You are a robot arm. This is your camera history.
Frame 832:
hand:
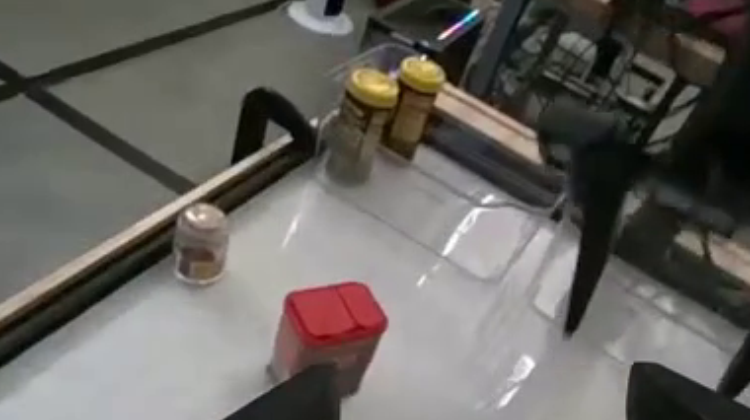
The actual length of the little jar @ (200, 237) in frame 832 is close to 6.6 centimetres.
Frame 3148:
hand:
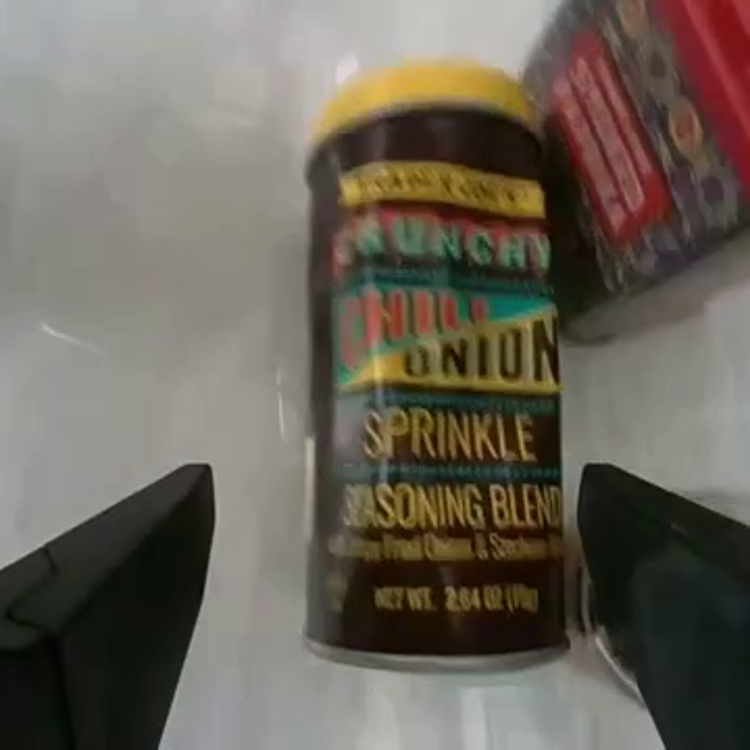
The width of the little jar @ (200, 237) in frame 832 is 4.2 centimetres.
